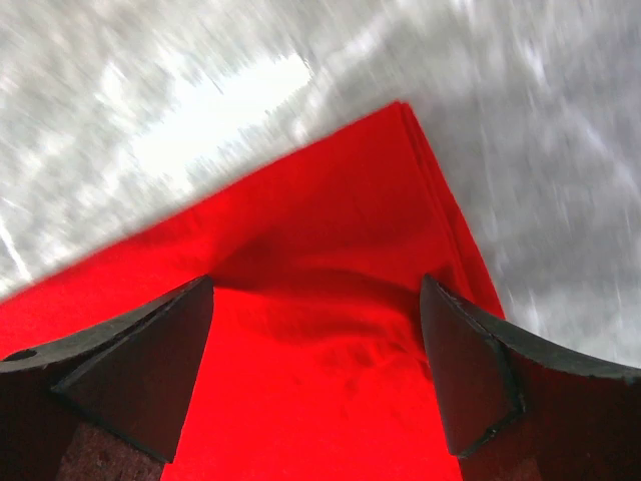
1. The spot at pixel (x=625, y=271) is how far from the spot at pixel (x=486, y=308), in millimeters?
47 millimeters
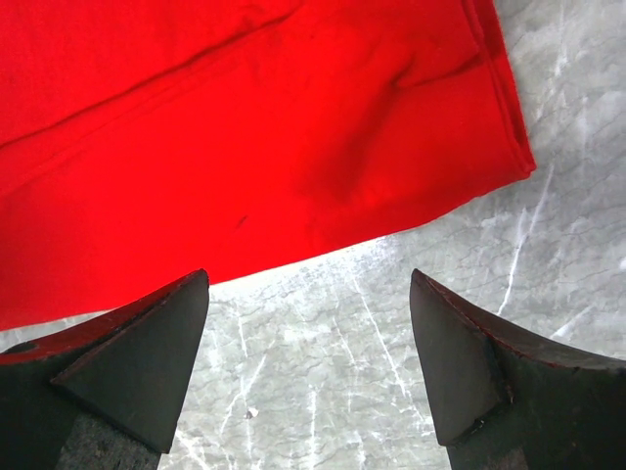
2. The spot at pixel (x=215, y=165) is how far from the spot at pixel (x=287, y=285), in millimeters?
80 millimeters
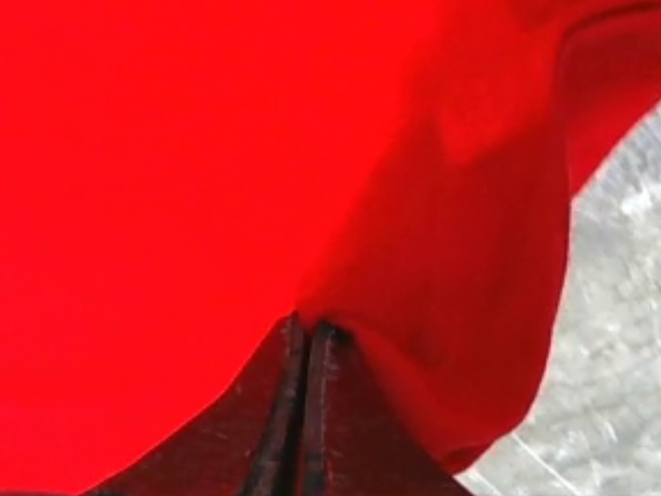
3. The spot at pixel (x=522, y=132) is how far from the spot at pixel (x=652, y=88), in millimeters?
25 millimeters
